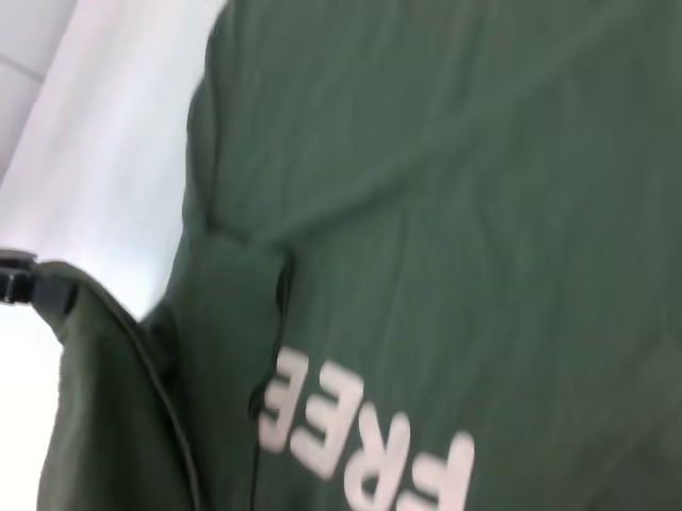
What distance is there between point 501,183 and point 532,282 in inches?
2.27

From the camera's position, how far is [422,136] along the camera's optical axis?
1.244ft

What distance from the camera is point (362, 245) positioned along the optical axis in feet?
1.24

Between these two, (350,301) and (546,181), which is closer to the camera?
(546,181)

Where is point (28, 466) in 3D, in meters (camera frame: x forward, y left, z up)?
(0.557, 0.273, -0.179)

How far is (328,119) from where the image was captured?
439mm

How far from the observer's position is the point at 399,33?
0.42 metres

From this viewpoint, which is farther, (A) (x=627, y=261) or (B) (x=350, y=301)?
(B) (x=350, y=301)

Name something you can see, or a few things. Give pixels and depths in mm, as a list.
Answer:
- shirt (448, 213): 349 mm

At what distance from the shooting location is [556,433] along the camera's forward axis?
0.28 metres

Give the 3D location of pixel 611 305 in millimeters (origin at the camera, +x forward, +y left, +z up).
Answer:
(280, -113, -21)

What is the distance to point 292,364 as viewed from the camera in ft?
1.26

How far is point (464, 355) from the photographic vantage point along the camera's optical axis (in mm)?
319

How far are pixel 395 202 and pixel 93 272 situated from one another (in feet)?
1.11

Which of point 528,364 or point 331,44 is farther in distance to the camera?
point 331,44

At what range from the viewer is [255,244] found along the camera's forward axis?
0.44 metres

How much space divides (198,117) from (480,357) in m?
0.34

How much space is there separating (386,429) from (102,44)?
58.5 cm
